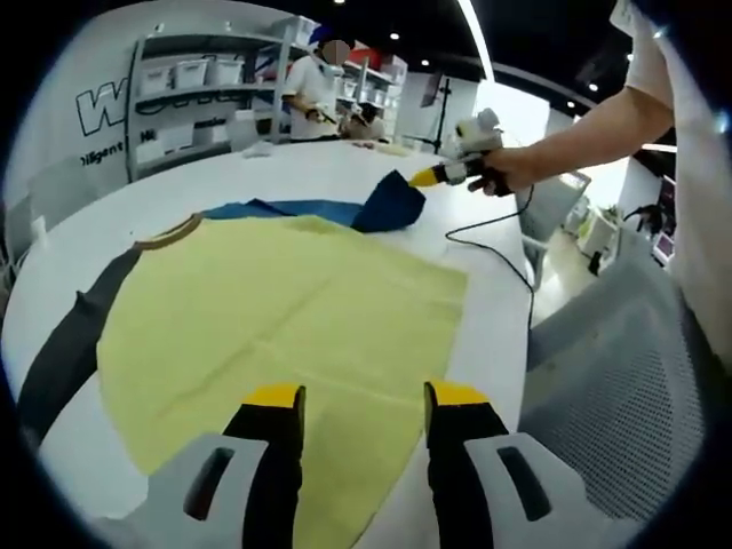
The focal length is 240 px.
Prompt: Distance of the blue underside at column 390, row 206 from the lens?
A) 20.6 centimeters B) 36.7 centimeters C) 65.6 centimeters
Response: B

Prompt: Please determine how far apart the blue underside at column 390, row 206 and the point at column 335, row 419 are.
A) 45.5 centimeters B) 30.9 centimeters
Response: B

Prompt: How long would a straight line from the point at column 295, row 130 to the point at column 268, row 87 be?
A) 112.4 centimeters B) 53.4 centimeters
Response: A

